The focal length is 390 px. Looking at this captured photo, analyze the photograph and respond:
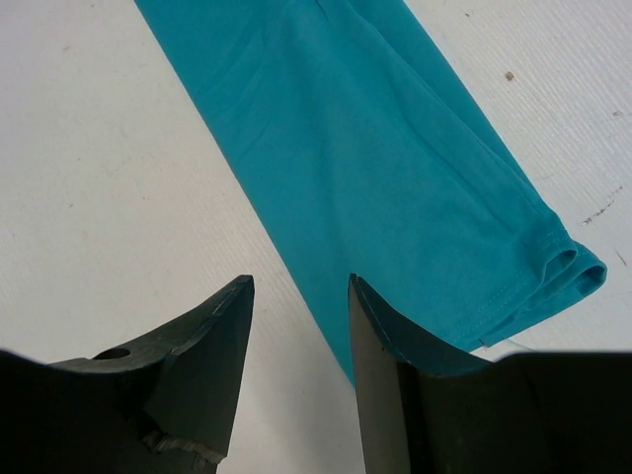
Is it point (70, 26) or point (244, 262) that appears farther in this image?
point (70, 26)

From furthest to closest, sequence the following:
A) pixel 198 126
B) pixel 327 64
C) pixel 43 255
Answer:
1. pixel 43 255
2. pixel 198 126
3. pixel 327 64

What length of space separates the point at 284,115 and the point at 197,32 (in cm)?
10.9

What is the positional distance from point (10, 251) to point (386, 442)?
1.321ft

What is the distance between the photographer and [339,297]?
0.28m

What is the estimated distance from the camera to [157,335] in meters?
0.09

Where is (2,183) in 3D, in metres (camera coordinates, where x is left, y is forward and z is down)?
(0.291, 0.354, -0.055)

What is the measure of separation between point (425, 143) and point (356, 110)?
0.180ft

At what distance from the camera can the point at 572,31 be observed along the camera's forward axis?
266mm

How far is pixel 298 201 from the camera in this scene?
0.964 feet

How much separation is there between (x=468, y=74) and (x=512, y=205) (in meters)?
0.10

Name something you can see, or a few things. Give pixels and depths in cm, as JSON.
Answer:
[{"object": "t-shirt", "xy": [375, 168], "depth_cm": 28.0}]

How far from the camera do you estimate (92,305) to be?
327 mm

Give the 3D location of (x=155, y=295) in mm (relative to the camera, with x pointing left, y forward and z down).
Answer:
(132, 316, 43)

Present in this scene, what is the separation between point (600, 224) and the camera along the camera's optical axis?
25.5 cm

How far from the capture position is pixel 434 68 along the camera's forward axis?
0.904 feet

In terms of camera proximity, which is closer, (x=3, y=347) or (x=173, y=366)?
(x=173, y=366)

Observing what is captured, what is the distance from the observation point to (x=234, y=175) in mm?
307
